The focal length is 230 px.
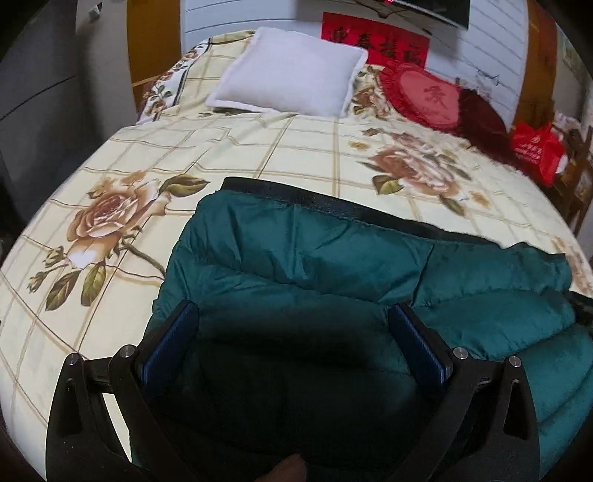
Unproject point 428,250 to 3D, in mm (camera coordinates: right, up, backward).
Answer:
(86, -4, -128)

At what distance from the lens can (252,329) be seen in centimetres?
10.4

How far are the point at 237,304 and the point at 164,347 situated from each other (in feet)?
0.156

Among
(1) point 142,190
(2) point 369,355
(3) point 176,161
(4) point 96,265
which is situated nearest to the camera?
(2) point 369,355

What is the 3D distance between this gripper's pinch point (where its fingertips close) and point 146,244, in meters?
0.175

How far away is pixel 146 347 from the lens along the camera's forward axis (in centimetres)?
6.5

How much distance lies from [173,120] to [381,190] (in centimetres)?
55.1

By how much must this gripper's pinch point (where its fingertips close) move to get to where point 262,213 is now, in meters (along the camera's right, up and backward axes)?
(-0.018, 0.052, -0.002)

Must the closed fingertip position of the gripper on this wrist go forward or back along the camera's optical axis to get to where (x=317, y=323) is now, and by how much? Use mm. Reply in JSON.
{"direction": "back", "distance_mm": 24}

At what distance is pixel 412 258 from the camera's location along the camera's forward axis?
12.5 cm

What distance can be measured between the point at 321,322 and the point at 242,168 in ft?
0.877

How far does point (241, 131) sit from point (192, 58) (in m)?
0.564

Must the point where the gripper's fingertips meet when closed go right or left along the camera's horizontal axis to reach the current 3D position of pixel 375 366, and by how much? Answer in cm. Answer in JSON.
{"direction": "right", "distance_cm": 3.8}

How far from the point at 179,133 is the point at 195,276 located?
1.446 feet

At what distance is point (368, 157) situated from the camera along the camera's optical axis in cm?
36.3

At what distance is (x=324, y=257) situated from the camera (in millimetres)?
124

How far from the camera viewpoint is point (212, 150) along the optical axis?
0.340 m

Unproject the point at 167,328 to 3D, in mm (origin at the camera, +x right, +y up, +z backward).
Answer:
(-51, -34, -78)

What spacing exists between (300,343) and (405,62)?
111.3 centimetres

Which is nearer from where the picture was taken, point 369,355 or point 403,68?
point 369,355

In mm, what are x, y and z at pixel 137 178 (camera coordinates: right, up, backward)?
(-251, 105, -297)

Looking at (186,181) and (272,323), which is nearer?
(272,323)

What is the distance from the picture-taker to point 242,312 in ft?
0.360

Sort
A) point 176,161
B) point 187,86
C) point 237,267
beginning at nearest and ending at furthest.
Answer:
point 237,267 → point 176,161 → point 187,86

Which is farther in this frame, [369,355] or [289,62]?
[289,62]

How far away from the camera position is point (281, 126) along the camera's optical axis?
0.446m

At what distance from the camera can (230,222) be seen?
129 mm
